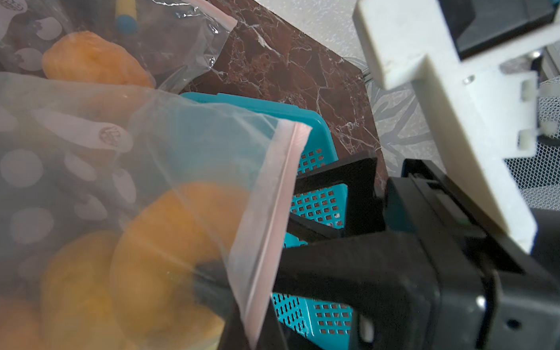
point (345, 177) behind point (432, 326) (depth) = 3 inches.
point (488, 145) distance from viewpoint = 4 inches.
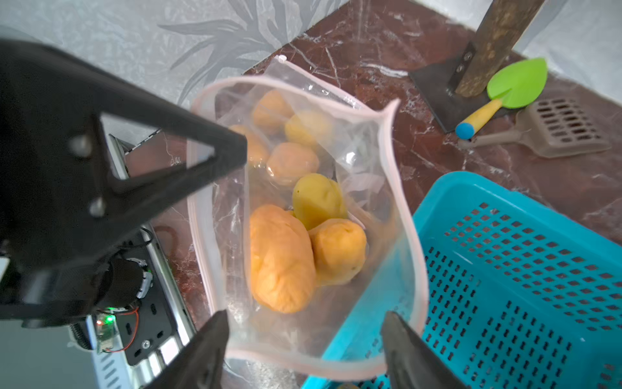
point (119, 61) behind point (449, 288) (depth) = 5 inches.
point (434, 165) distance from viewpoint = 14 inches.
